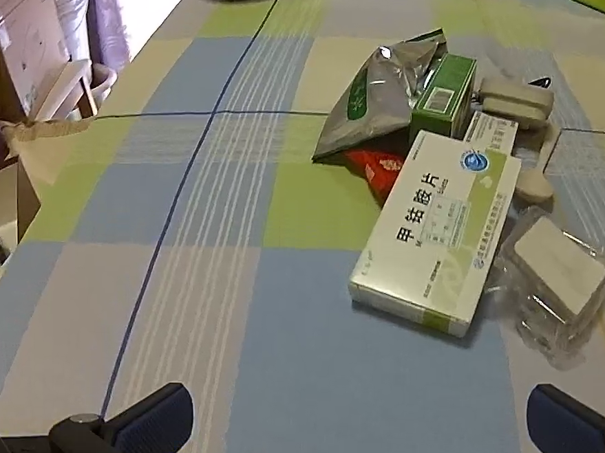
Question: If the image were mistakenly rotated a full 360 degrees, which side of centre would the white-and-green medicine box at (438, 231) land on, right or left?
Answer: right

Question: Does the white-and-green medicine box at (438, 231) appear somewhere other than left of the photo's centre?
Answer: yes

